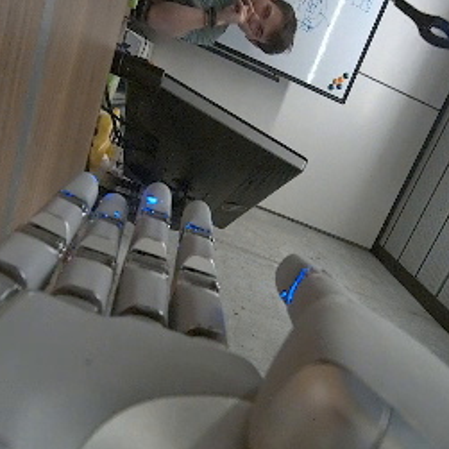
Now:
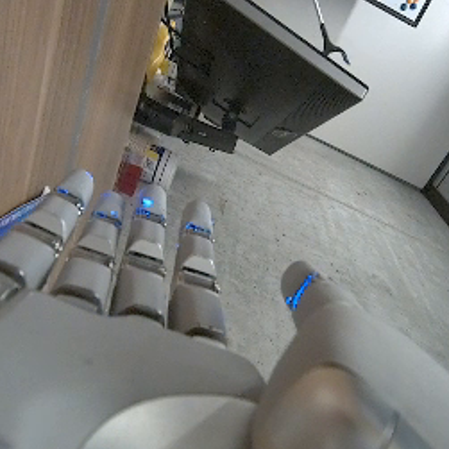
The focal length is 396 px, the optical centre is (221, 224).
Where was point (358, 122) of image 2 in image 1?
[303, 192]
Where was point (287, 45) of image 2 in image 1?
[227, 125]
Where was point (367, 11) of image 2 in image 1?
[299, 93]
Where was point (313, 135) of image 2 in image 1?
[263, 206]
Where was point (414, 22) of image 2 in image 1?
[341, 100]
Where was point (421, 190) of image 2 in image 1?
[370, 250]
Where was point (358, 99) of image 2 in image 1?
[299, 170]
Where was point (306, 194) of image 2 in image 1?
[262, 263]
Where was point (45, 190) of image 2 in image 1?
out of view
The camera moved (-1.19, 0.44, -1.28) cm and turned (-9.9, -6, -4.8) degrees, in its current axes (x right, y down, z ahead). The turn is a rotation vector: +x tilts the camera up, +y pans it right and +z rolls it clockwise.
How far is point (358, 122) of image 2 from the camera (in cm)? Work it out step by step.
Same point in image 1: (303, 192)
Lens distortion: small, but non-square pixels can throw off triangulation
Depth ≈ 225.3 cm
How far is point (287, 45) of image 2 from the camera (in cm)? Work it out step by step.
Same point in image 1: (227, 125)
Lens distortion: small, but non-square pixels can throw off triangulation
Depth ≈ 67.8 cm
